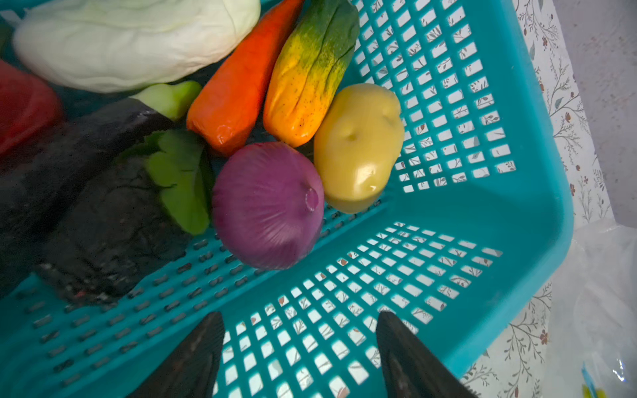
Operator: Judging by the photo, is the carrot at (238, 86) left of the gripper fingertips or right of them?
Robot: left
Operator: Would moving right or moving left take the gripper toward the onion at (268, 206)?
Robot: left
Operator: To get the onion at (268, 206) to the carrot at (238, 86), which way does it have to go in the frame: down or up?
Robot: up
